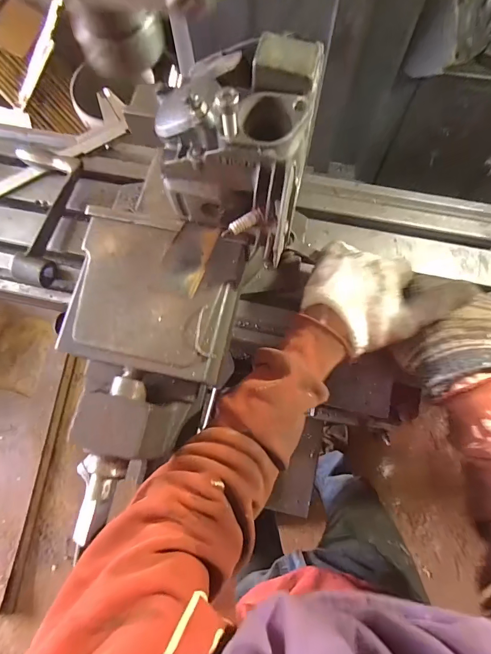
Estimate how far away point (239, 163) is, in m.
0.222
